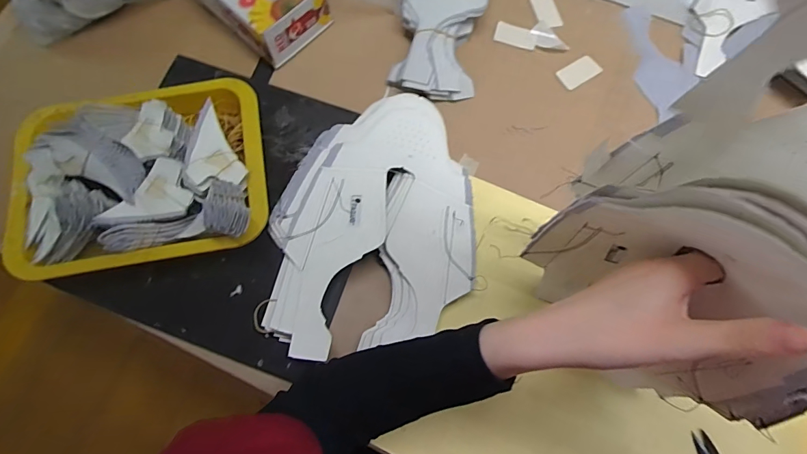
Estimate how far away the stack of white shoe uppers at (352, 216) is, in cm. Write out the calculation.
Edge pixels: (375, 102), (373, 347)
Real size ~ 26.8 cm
Apparent size = sqrt((375 - 373)**2 + (347 - 102)**2) = 245 px
Focal length ~ 420 px
Distance = focal length * real size / apparent size = 420 * 26.8 / 245 = 45.9 cm
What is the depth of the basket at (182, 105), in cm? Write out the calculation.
Edge pixels: (8, 204), (264, 163)
Real size ~ 26.5 cm
Apparent size = sqrt((264 - 8)**2 + (204 - 163)**2) = 259 px
Distance = focal length * real size / apparent size = 420 * 26.5 / 259 = 43.0 cm
